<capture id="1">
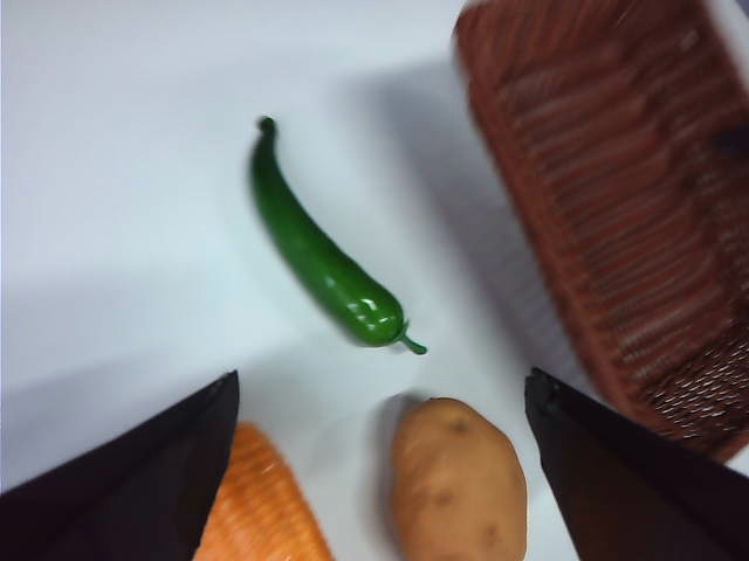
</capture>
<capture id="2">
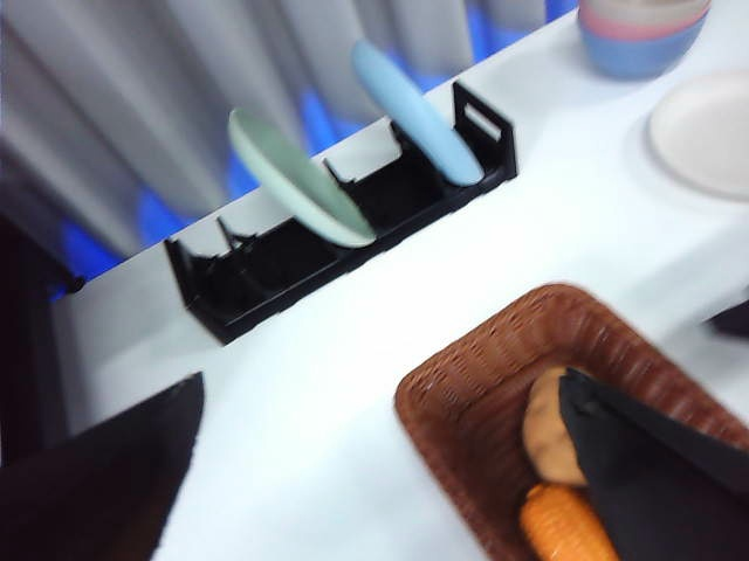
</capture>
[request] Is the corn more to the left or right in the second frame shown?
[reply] right
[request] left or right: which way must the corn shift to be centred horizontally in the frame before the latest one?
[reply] right
